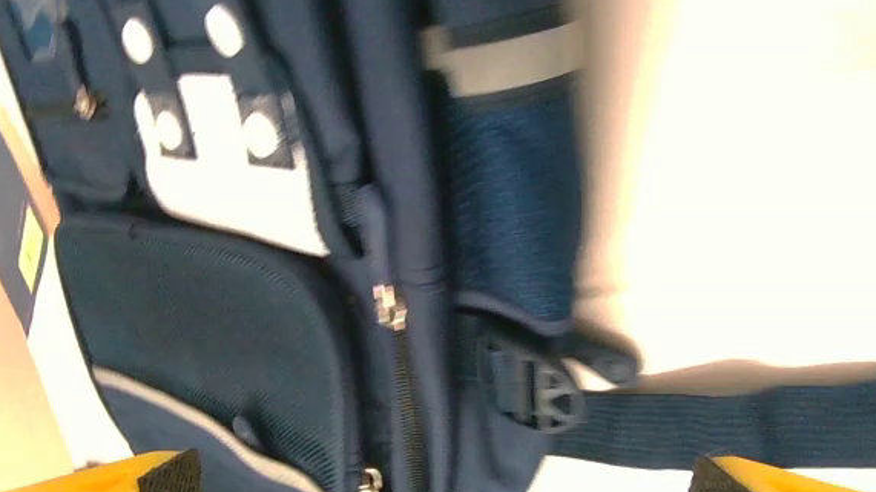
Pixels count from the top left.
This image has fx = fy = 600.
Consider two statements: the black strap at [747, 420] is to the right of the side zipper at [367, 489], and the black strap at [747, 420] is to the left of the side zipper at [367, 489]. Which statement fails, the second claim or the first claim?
the second claim
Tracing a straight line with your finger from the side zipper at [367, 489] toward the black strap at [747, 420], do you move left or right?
right
